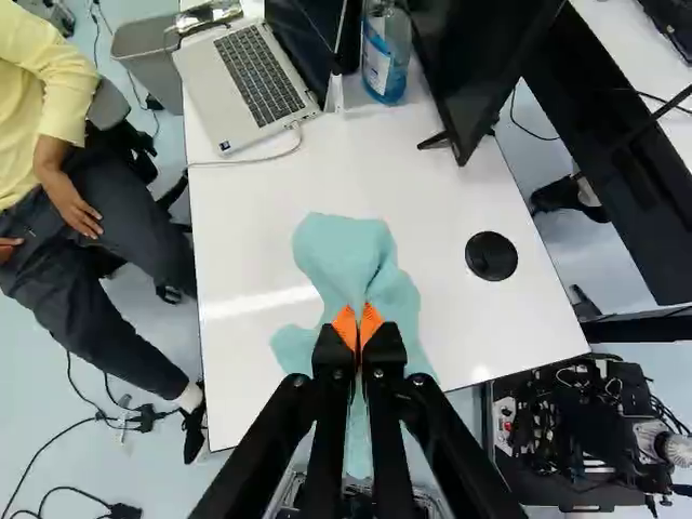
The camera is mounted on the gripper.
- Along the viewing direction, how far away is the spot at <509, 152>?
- 138.2 cm
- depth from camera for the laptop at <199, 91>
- 52.4 cm
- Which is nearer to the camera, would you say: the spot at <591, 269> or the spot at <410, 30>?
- the spot at <410, 30>
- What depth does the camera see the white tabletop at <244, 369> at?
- 40.1 cm
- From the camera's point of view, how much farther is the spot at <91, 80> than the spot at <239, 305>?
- 16.8 cm
